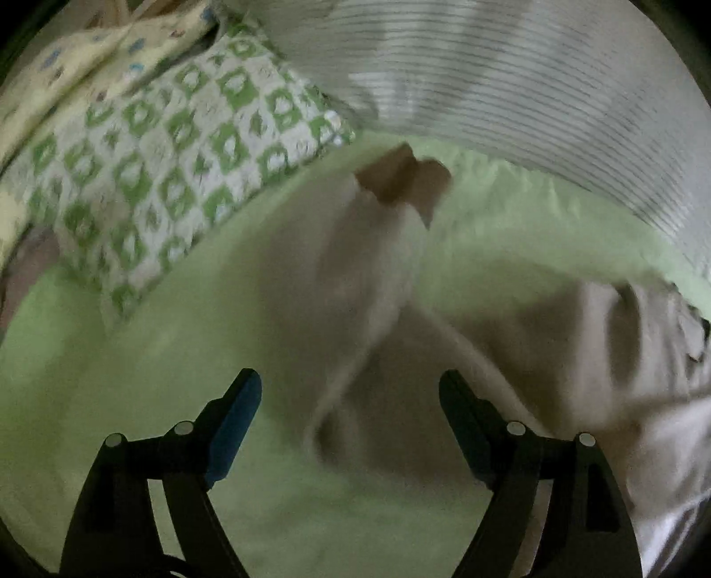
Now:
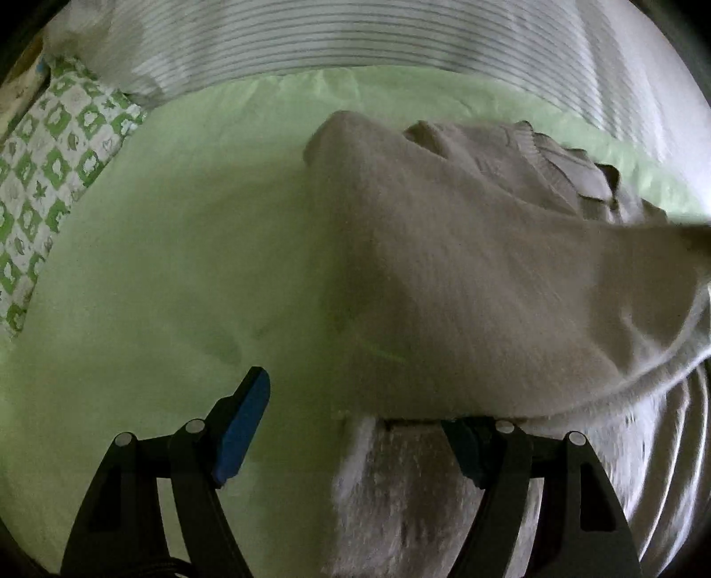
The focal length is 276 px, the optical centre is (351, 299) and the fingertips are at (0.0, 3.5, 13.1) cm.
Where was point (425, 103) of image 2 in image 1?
[618, 246]
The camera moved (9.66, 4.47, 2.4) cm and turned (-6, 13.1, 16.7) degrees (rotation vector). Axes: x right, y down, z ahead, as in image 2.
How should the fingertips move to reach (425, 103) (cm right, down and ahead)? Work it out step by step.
Same point in image 1: (618, 246)
Lens distortion: too large to triangulate
Depth ~ 22.3 cm
Right of the camera ~ 7.5 cm
Down from the camera ~ -20.1 cm
From the fingertips = (right, down, depth) - fingertips = (7.5, -20.1, 22.3) - (0.0, 3.5, 13.1) = (7.5, -23.6, 9.2) cm
If I closed now, would that point be between the fingertips? no
